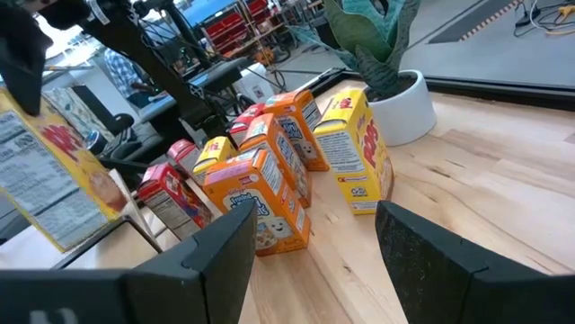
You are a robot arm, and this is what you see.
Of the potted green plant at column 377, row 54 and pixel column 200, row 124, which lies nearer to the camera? potted green plant at column 377, row 54
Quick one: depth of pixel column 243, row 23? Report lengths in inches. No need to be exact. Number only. 197
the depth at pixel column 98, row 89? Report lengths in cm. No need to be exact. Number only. 428
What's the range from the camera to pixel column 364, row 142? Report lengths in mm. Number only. 305
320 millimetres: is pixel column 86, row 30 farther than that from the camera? yes
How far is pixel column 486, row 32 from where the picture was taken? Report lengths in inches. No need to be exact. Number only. 119
